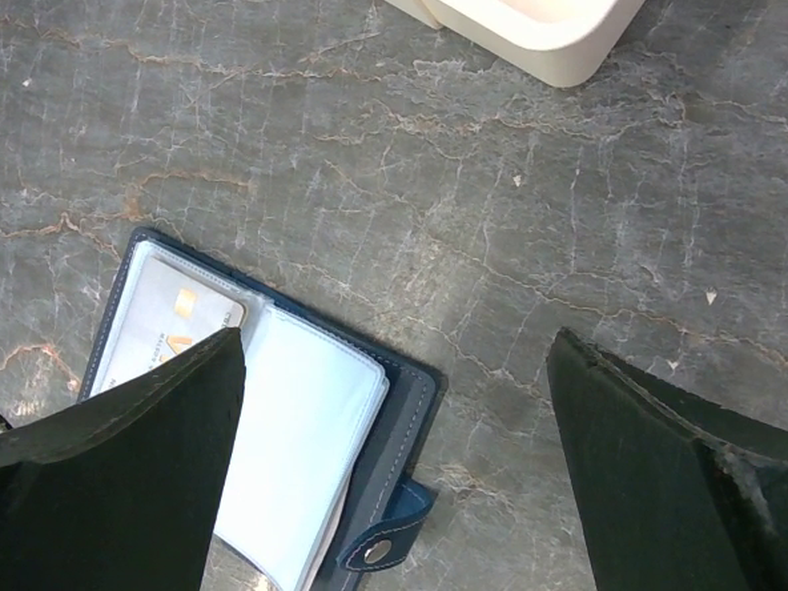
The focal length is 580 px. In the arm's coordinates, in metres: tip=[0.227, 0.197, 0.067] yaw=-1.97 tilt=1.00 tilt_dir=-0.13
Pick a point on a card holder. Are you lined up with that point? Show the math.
Card holder: at (386, 451)
Going straight down, the gripper lands at: (462, 329)
Offset right in the image ≈ -0.026 m
Offset up in the image ≈ -0.044 m
Image right, in the arm's axes = (cos(yaw), sin(yaw)) = (cos(-1.97), sin(-1.97)) = (-0.389, -0.921)
Image up, in the arm's axes = (-sin(yaw), cos(yaw)) = (0.921, -0.389)
Move = offset right × image right + offset up × image up = -0.026 × (-0.389, -0.921) + (-0.044) × (0.921, -0.389) = (-0.030, 0.041) m
New position = tip + move = (0.227, 0.197) + (-0.030, 0.041) = (0.197, 0.238) m
Distance to move = √((-0.030)² + 0.041²) = 0.051 m
Lined up (within 0.02 m)? 0.051 ≥ 0.02, so no
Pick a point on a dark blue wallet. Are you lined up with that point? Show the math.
Dark blue wallet: at (394, 525)
Going straight down, the gripper lands at: (462, 329)
Offset right in the image ≈ -0.015 m
Offset up in the image ≈ -0.060 m
Image right, in the arm's axes = (cos(yaw), sin(yaw)) = (cos(-1.97), sin(-1.97)) = (-0.389, -0.921)
Image up, in the arm's axes = (-sin(yaw), cos(yaw)) = (0.921, -0.389)
Move = offset right × image right + offset up × image up = -0.015 × (-0.389, -0.921) + (-0.060) × (0.921, -0.389) = (-0.049, 0.037) m
New position = tip + move = (0.227, 0.197) + (-0.049, 0.037) = (0.178, 0.234) m
Distance to move = √((-0.049)² + 0.037²) = 0.061 m
Lined up (within 0.02 m)? 0.061 ≥ 0.02, so no
